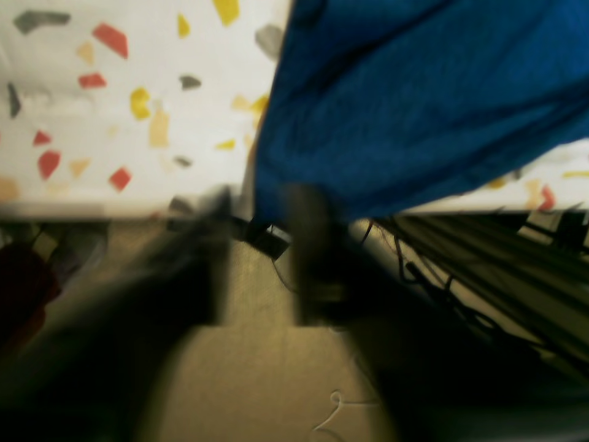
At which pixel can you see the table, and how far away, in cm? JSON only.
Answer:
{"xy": [53, 91], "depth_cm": 12.8}

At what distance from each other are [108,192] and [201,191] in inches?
1.45

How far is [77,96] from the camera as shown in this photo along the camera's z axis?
0.430 ft

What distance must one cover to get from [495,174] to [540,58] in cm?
6.2

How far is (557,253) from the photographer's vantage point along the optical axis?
33.2cm

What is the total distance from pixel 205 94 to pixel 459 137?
12.7cm

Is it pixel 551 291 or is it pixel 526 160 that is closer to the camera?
pixel 526 160

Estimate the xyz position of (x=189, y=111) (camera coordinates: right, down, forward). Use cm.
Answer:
(-4.7, -4.9, 14.5)

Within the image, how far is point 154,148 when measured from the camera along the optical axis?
139 millimetres

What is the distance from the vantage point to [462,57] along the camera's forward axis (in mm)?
165

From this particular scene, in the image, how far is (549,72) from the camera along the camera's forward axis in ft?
0.600

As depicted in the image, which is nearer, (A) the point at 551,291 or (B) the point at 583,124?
(B) the point at 583,124

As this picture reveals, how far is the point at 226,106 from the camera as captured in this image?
0.149 meters

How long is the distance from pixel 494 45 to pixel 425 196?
7.8cm

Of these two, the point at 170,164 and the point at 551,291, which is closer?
the point at 170,164

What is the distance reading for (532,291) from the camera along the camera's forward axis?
32.5 cm

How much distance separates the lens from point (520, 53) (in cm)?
17.5

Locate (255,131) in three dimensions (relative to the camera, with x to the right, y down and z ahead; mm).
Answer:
(-18, -42, 154)
